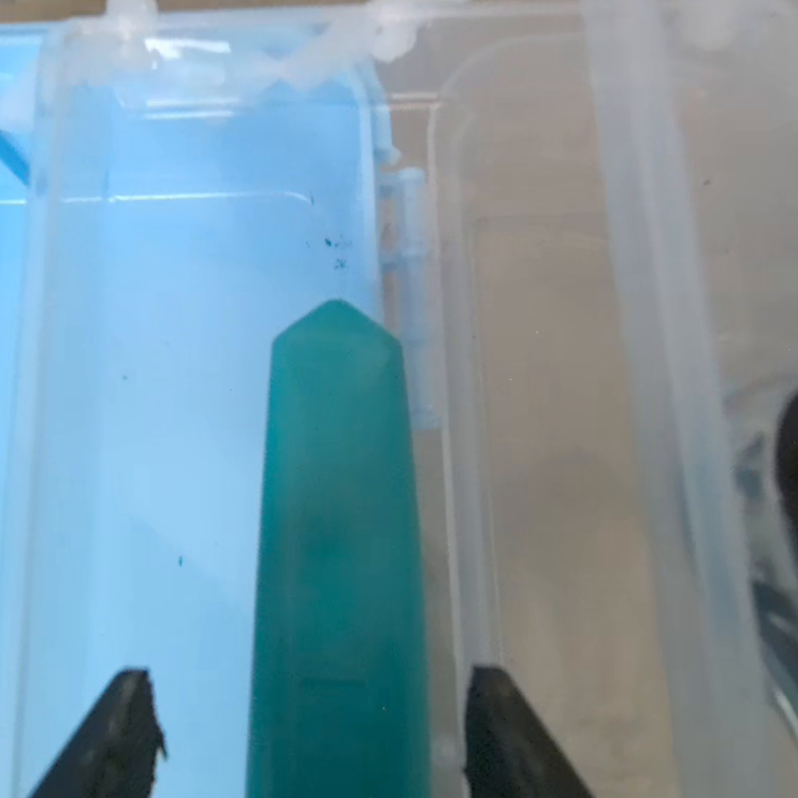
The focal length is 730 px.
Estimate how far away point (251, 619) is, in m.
0.194
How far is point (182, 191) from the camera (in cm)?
22.1
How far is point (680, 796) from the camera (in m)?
0.179
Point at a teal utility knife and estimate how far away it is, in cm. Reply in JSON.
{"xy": [335, 567], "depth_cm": 11.5}
